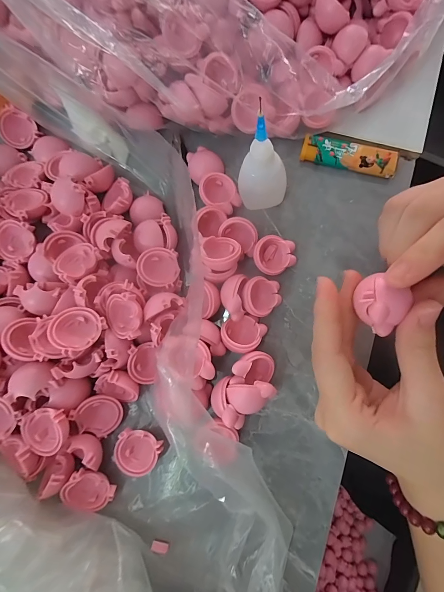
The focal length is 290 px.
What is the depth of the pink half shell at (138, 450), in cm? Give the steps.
Edge pixels: (113, 450), (162, 450)
Actual span ≈ 3.4 cm
Span in pixels = 162 − 113 = 49 px
Distance = focal length × actual span / span in pixels = 290 × 3.4 / 49 = 20.1 cm
